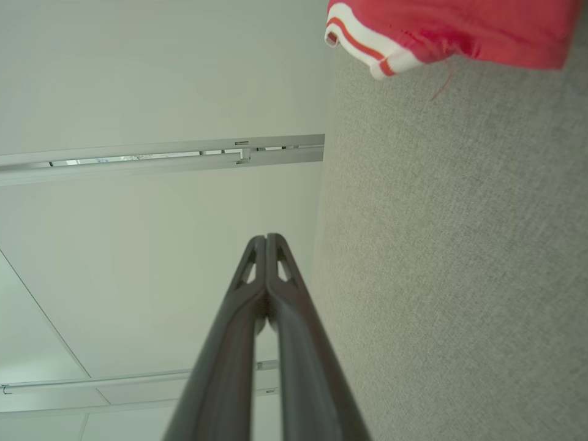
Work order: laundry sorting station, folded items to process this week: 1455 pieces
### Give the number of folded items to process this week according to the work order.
1455 pieces

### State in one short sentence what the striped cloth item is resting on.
The striped cloth item is resting on a grey, textured surface.

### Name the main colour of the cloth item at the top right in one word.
Red

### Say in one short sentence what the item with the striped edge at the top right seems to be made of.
It seems to be made of soft woven or knitted fabric.

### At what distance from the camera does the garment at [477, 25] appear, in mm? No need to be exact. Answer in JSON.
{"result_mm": 109}

